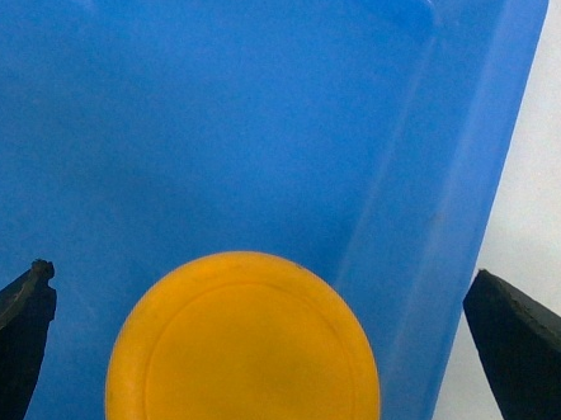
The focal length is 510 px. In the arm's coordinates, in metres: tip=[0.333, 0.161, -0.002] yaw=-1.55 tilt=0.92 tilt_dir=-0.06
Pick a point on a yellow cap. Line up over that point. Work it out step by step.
Yellow cap: pixel (244, 363)
Where the gripper would land: (258, 290)
Gap right in the image ~ -0.007 m
Gap up in the image ~ -0.015 m
Image right, in the arm's axes = (cos(yaw), sin(yaw)) = (cos(-1.55), sin(-1.55)) = (0.021, -1.000)
Image up, in the arm's axes = (-sin(yaw), cos(yaw)) = (1.000, 0.021)
Move = gap right * image right + gap up * image up = -0.007 * (0.021, -1.000) + (-0.015) * (1.000, 0.021) = (-0.015, 0.007) m
New position = tip + move = (0.333, 0.161) + (-0.015, 0.007) = (0.318, 0.168) m
Distance to move = sqrt((-0.015)**2 + 0.007**2) = 0.017 m
Lined up already (within 0.02 m)? 0.017 < 0.02, so yes
